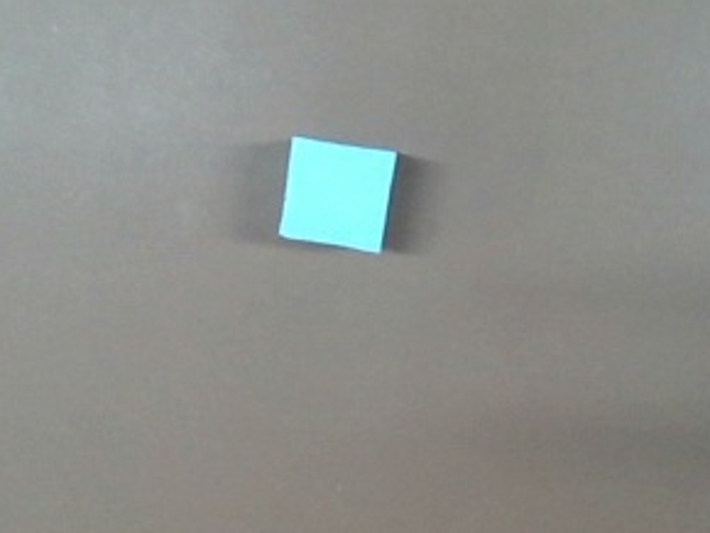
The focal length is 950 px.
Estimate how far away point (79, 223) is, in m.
0.62
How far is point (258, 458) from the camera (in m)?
0.64
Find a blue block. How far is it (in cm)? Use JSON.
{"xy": [339, 184], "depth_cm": 55.0}
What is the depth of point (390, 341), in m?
0.63
